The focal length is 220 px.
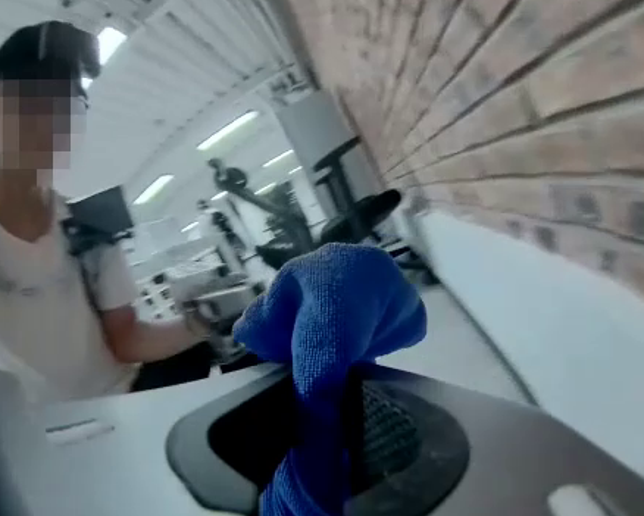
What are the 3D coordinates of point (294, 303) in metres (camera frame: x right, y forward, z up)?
(-0.013, 0.101, -0.021)

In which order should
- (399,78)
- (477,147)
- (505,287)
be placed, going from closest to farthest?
(477,147) < (505,287) < (399,78)

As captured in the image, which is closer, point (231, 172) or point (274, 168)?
point (231, 172)

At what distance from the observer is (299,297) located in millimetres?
101

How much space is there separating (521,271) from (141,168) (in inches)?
192.20

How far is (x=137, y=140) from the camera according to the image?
2544 mm

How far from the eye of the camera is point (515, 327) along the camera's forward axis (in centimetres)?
35.3

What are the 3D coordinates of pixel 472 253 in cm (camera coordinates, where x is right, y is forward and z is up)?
(38.4, 50.0, 1.0)

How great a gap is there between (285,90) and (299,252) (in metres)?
3.308

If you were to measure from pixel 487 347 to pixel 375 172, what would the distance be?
149.5cm

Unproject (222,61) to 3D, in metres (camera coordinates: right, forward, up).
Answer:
(-1.210, 2.001, 2.367)

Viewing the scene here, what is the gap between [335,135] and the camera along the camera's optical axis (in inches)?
64.13

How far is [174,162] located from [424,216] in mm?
4127

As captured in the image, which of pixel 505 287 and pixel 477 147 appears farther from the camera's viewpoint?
pixel 505 287

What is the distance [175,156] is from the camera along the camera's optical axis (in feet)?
10.595

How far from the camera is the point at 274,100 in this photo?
3.276 m

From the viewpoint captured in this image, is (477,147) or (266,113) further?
(266,113)

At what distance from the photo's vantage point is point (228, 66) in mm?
2147

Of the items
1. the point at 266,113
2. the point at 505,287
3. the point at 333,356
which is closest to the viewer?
the point at 333,356

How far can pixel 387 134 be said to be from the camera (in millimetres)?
862

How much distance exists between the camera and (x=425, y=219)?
82.7 centimetres

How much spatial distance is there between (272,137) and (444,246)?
4575 mm

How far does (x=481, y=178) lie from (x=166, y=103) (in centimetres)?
354.3
